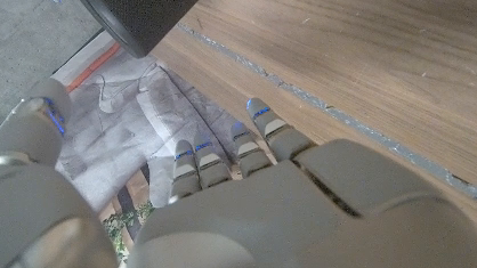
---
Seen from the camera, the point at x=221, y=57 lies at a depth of 37 cm.
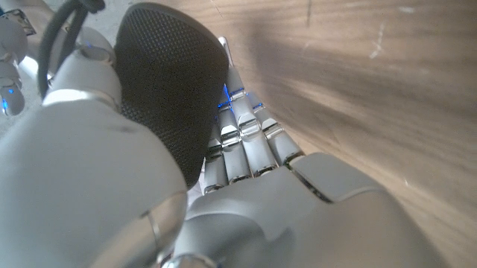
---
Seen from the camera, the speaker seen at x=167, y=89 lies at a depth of 9 cm.
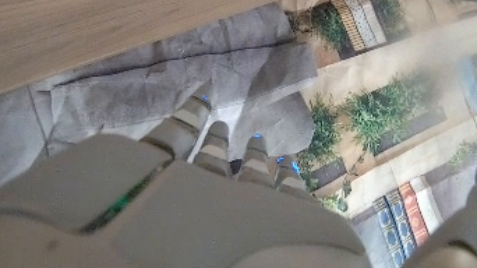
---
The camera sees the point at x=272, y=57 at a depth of 57 cm.
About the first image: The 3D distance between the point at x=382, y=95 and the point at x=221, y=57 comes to 23 cm.
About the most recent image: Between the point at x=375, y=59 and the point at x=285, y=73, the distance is 20 cm.
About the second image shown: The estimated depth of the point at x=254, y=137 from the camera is 10 cm.
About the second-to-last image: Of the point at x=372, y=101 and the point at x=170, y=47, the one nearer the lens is the point at x=170, y=47.
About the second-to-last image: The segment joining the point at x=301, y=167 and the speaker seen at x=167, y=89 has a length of 8 cm.
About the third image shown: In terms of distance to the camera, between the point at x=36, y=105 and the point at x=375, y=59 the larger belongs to the point at x=375, y=59.
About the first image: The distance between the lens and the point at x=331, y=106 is 27 cm.
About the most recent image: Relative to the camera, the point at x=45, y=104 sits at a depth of 49 cm.
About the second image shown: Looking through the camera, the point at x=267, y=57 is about 21 cm away.
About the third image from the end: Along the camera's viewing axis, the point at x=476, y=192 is 22 cm out.
